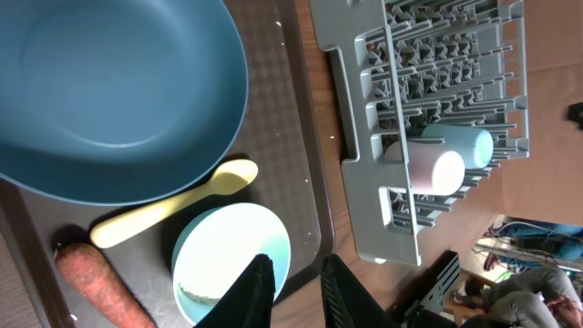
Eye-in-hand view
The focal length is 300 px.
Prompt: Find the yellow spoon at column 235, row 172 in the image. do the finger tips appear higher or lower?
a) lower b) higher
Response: a

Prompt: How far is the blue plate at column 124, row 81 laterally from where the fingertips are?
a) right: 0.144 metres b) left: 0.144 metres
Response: b

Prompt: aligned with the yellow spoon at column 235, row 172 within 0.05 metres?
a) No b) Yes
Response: a

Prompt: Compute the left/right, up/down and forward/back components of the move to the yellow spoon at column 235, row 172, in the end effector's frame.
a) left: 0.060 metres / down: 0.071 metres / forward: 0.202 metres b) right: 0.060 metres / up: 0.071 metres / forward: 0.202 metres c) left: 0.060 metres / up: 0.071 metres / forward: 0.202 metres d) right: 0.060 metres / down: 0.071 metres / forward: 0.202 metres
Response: a

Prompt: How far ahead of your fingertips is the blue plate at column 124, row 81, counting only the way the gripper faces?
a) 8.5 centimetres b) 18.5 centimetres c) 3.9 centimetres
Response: b

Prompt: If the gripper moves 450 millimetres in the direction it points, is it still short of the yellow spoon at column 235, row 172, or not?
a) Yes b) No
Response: b

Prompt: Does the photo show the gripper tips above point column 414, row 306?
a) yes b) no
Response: a

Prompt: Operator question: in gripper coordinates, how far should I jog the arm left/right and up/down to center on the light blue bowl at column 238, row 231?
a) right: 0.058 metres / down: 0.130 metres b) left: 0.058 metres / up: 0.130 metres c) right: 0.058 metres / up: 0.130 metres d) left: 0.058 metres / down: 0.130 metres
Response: d

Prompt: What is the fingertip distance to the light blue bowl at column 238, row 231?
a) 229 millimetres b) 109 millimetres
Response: a

